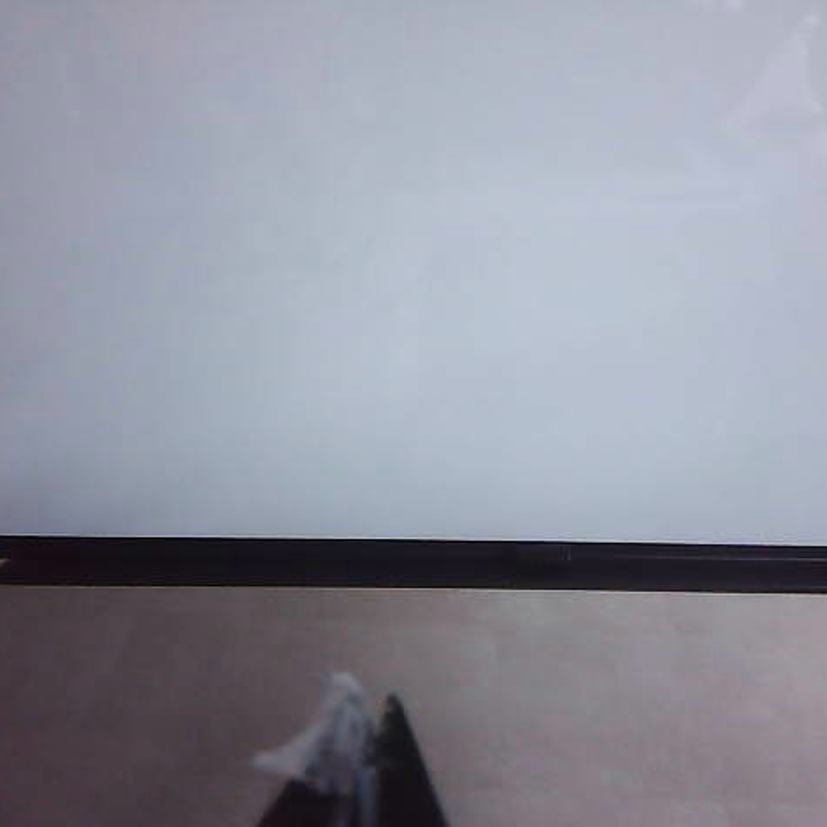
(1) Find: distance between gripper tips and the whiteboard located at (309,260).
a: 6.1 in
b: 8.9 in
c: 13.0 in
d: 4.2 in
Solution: c: 13.0 in
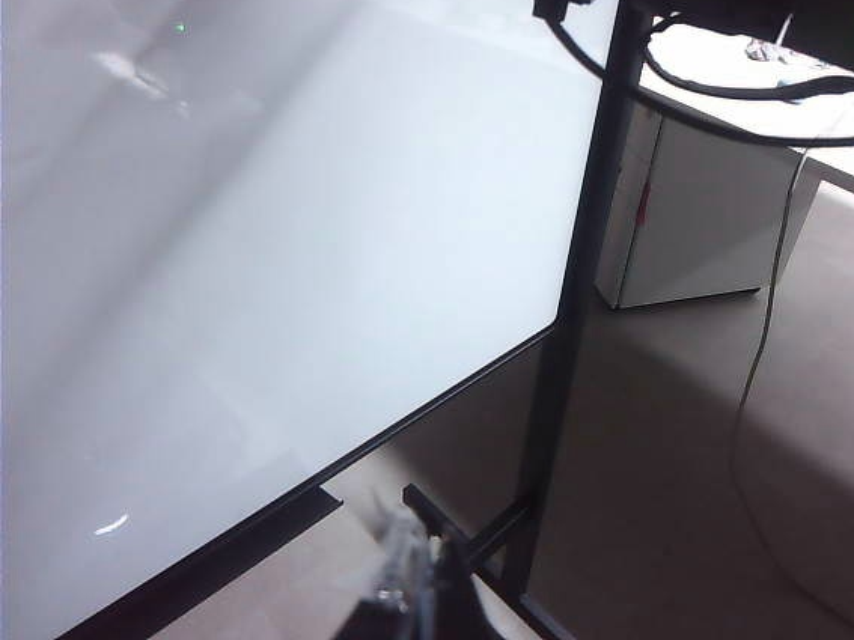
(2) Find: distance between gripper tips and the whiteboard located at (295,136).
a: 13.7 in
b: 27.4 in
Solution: a: 13.7 in
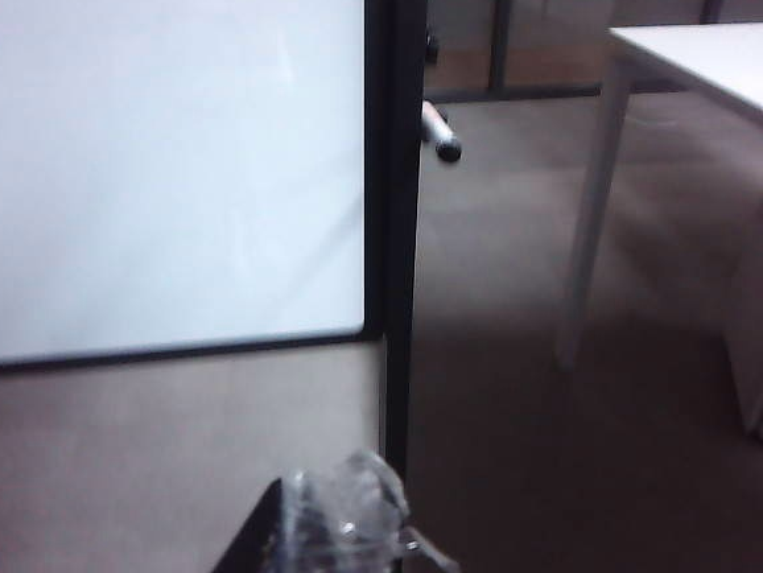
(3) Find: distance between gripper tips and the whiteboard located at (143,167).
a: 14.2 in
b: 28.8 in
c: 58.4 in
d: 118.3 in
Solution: a: 14.2 in
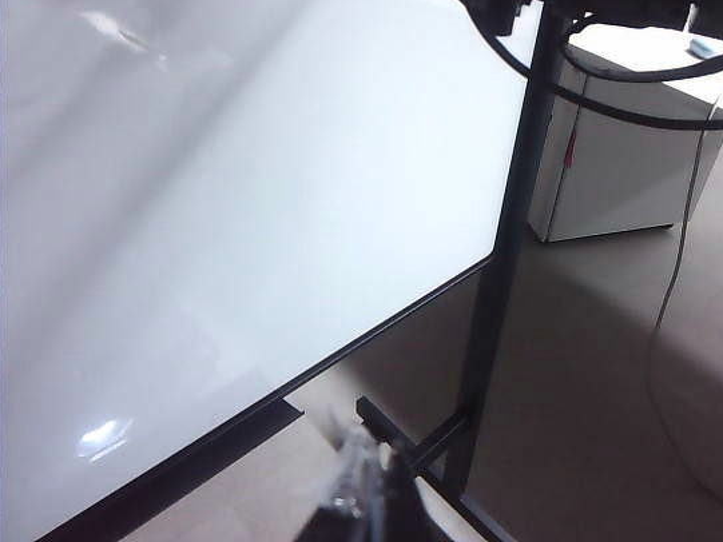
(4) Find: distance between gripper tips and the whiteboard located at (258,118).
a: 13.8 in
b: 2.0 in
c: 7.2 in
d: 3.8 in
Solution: a: 13.8 in
